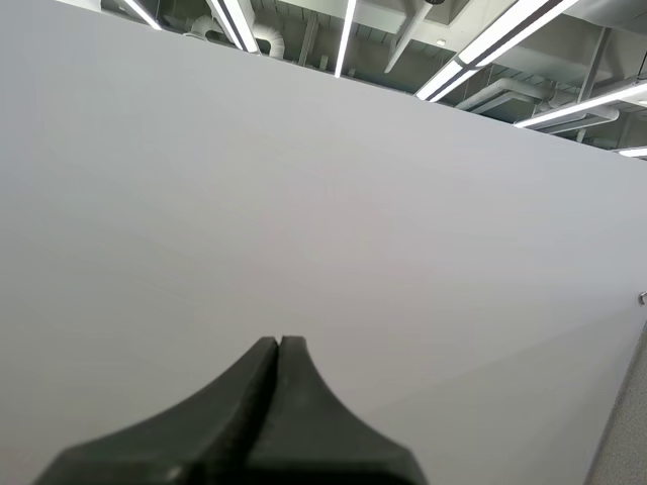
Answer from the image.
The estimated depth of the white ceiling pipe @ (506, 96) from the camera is 435 centimeters.
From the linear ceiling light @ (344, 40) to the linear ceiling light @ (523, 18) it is 156 centimeters.
